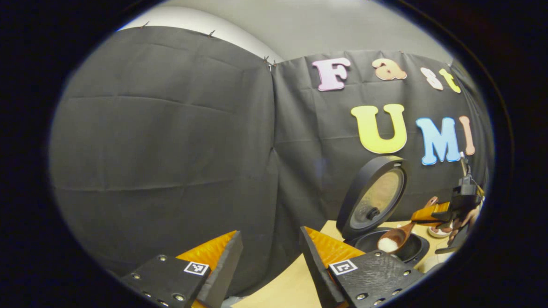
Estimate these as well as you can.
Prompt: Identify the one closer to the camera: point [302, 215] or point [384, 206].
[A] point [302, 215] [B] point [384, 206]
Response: B

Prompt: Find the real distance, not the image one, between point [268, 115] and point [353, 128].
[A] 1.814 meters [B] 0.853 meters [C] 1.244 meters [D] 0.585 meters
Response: D

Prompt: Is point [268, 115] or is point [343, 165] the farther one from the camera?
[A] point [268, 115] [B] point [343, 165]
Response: A

